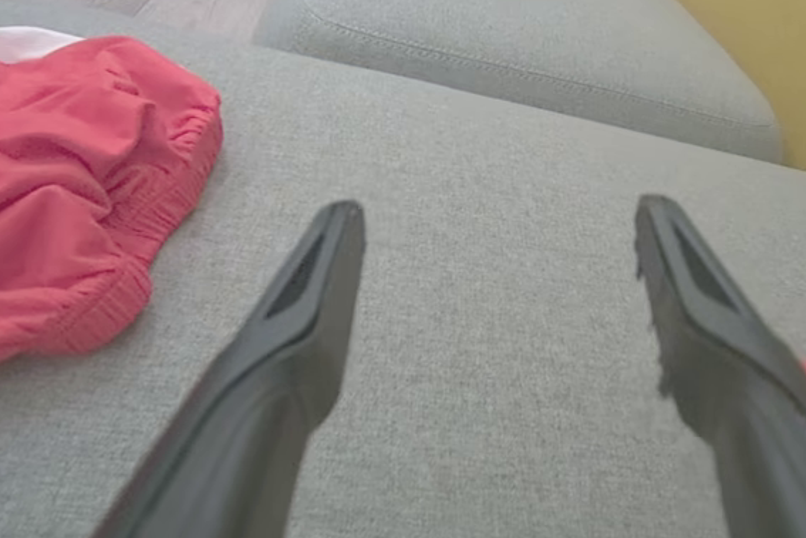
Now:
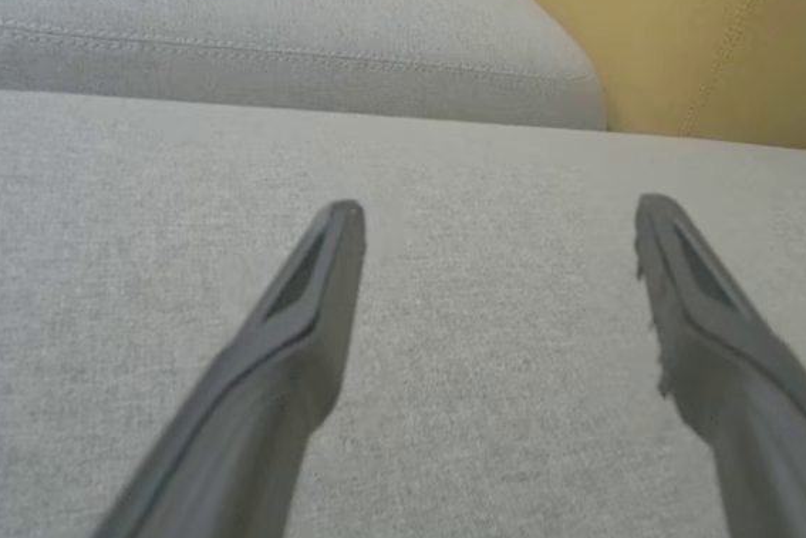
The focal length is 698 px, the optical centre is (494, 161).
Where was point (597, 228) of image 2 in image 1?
[758, 213]
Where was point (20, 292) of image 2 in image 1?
[425, 168]
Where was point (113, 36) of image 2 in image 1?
[423, 46]
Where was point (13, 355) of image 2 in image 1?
[427, 194]
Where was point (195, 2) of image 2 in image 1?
[478, 29]
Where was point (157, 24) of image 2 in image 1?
[452, 42]
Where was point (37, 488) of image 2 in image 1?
[449, 248]
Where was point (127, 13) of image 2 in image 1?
[434, 32]
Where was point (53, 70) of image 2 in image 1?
[383, 64]
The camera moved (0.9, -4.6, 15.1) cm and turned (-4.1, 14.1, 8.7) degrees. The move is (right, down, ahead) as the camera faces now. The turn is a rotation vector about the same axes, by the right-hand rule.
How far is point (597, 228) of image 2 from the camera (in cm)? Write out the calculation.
In image 1: (758, 213)
Lens distortion: small
Corrected for the turn = (758, 213) rotated by (4.1, -14.1, -8.7) degrees = (576, 136)
Disparity in y = 136 - 228 = -92 px
Pixels from centre = 136 - 161 = -25 px
Depth = (focal length × move down - pixels from centre × move ahead) / disparity = (698 × (-4.6) - (-25) × 15.1) / (-92) = (-3210.8 - (-377.5)) / (-92) = -2833.3 / (-92) = 30.8 cm
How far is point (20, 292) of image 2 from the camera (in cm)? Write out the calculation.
In image 1: (425, 168)
Lens distortion: too large to triangulate
Depth ≈ 19.2 cm
